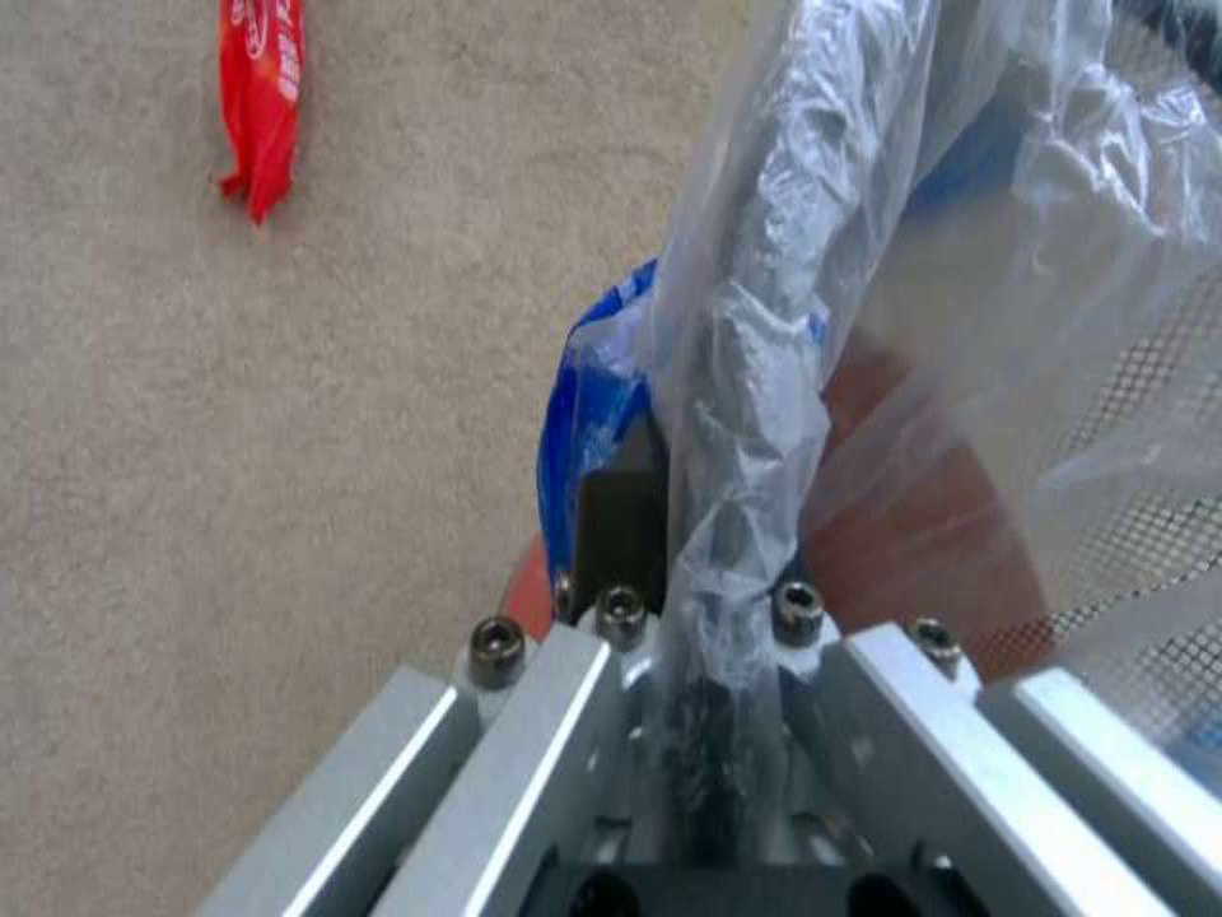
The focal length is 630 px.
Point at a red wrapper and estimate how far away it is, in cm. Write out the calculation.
Location: (274, 84)
Edges: (223, 111), (297, 111)
Size in pixels = 297 − 223 = 74 px
Physical size ≈ 4.5 cm
Depth = focal length × physical size / size in pixels = 630 × 4.5 / 74 = 38.3 cm
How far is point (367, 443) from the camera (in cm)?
39.5
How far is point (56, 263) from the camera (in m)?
0.373
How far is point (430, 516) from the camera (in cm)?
39.4
